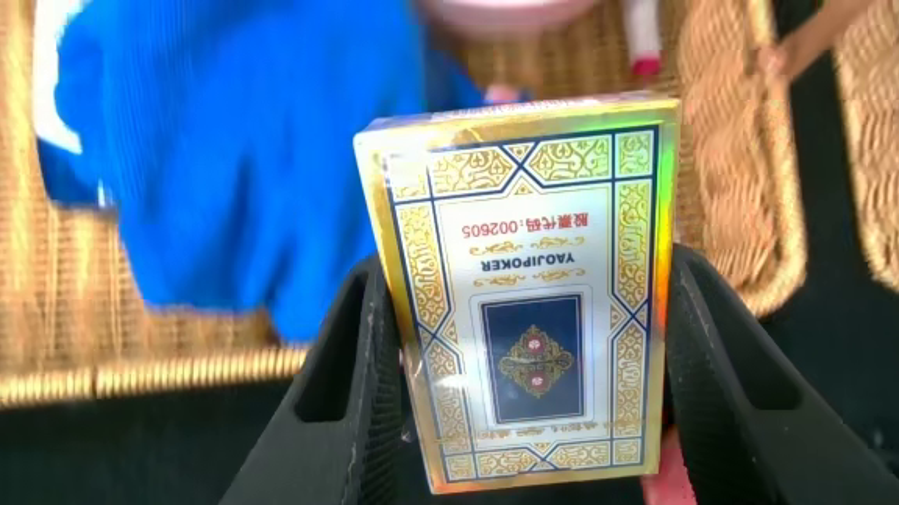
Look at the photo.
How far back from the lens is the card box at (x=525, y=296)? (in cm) 10.1 cm
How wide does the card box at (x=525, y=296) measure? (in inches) 2.2 in
